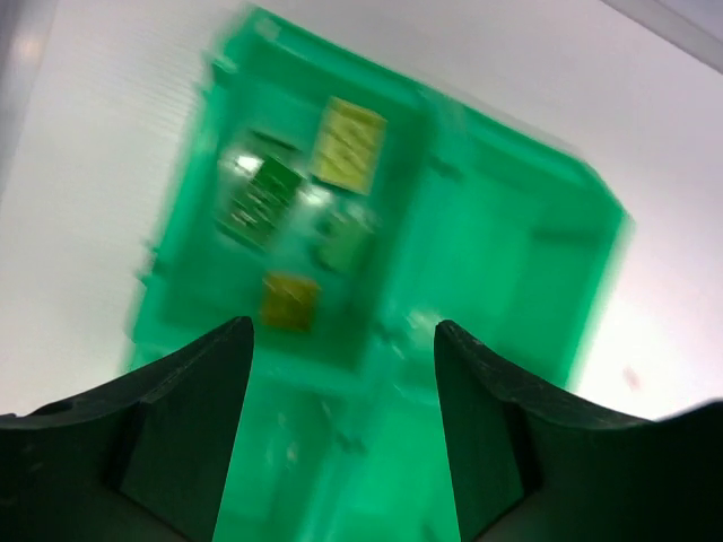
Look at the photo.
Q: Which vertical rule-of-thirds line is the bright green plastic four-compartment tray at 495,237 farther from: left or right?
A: left
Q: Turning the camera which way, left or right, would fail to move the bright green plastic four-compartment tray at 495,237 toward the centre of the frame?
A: left
